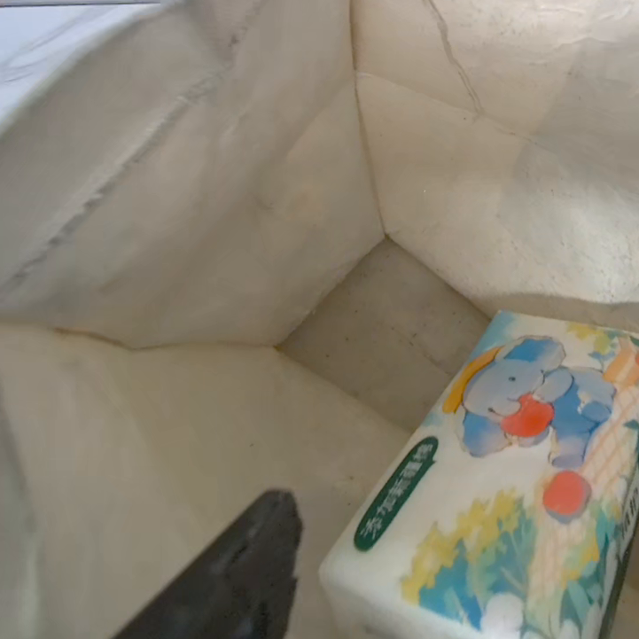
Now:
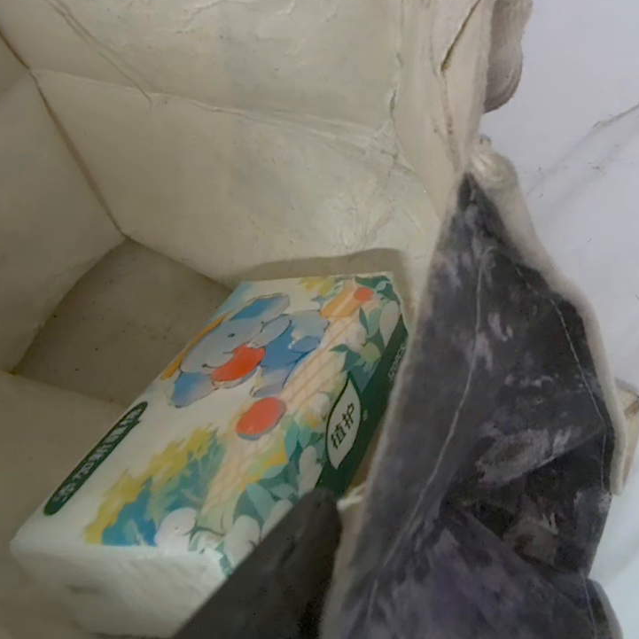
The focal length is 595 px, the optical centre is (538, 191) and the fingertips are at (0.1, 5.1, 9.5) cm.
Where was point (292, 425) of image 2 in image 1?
[600, 514]
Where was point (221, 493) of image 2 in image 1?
[543, 585]
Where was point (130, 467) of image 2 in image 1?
[439, 520]
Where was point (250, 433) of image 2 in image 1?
[559, 513]
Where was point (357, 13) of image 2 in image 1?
out of view
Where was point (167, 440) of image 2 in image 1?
[471, 496]
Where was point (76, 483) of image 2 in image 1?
[382, 519]
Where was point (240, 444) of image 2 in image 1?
[551, 525]
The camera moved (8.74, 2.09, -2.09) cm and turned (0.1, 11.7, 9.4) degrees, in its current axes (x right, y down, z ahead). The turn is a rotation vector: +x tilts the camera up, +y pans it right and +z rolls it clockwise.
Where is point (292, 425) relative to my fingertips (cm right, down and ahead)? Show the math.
Same point in image 1: (600, 514)
Lens distortion: small
Without the rotation = (600, 514) rotated by (-0.1, -11.7, -9.4) degrees = (530, 508)
Shift in x = 530 - 292 = 238 px
Pixels from centre = 530 - 538 = -8 px
Depth = (focal length * move right - pixels from centre * move ahead) / shift = (595 * 8.74 - (-8) * (-2.09)) / 238 = (5200.3 - 16.72) / 238 = 5183.58 / 238 = 21.8 cm
Right of the camera ~ -9.0 cm
Down from the camera ~ 8.0 cm
Offset = (right, down, depth) - fingertips = (-9.0, 8.0, 21.8) - (0.1, 5.1, 9.5) = (-9.1, 2.9, 12.3) cm
Between the fingers? no
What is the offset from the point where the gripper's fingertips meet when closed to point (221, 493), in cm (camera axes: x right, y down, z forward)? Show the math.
Same point in image 1: (543, 585)
Lens distortion: small
Without the rotation = (543, 585) rotated by (-0.1, -11.7, -9.4) degrees = (486, 594)
Shift in x = 486 - 221 = 265 px
Pixels from centre = 486 - 538 = -52 px
Depth = (focal length * move right - pixels from centre * move ahead) / shift = (595 * 8.74 - (-52) * (-2.09)) / 265 = (5200.3 - 108.68) / 265 = 5091.62 / 265 = 19.2 cm
Right of the camera ~ -10.2 cm
Down from the camera ~ 9.1 cm
Offset = (right, down, depth) - fingertips = (-10.2, 9.1, 19.2) - (0.1, 5.1, 9.5) = (-10.3, 4.0, 9.7) cm
Between the fingers? no
